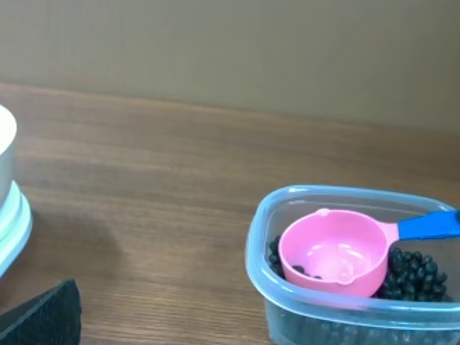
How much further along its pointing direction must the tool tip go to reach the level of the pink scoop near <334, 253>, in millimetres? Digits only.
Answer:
185
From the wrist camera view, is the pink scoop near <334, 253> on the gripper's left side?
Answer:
No.
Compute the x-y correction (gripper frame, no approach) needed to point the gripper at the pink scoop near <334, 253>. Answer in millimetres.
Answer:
right 23 / down 130
